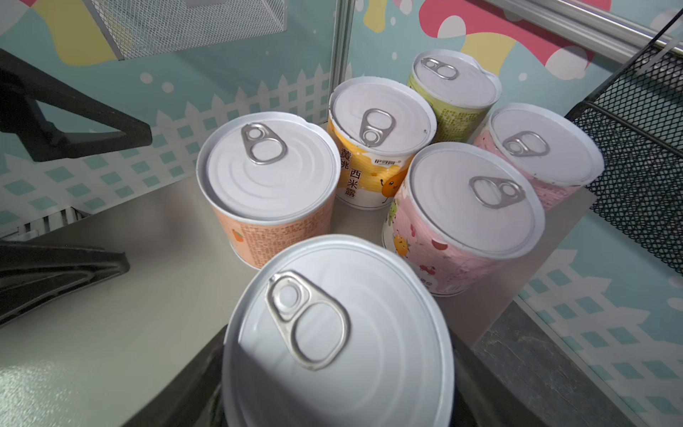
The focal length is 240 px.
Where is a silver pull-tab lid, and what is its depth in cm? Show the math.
Pixel: (292, 294)
Edges: (279, 331), (337, 301)
Size in pixels = sqrt((337 - 279)^2 + (331 - 301)^2) = 65 px
Real size ≈ 2.2 cm
Depth = focal length * real size / size in pixels = 240 * 2.2 / 65 = 8.1 cm
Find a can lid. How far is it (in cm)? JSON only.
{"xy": [477, 202], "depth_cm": 13.3}
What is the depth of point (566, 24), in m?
0.314
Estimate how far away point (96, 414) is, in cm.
11.5
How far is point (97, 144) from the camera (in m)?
0.172
